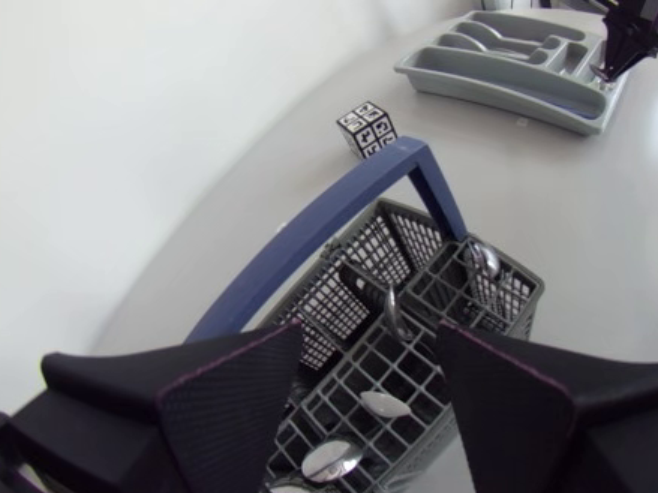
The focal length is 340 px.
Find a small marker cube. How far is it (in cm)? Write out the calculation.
Location: (366, 128)
Edges: (346, 141), (387, 116)
Apparent size = √((387 - 346)² + (141 - 116)²) = 48 px
True size ≈ 6.8 cm
Depth = focal length × true size / apparent size = 340 × 6.8 / 48 = 48.2 cm
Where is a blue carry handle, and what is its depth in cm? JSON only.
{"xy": [406, 158], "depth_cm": 15.1}
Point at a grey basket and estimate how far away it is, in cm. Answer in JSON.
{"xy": [390, 249], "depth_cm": 30.3}
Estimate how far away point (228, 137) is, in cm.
64.2
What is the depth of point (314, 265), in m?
0.255
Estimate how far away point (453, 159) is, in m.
0.435
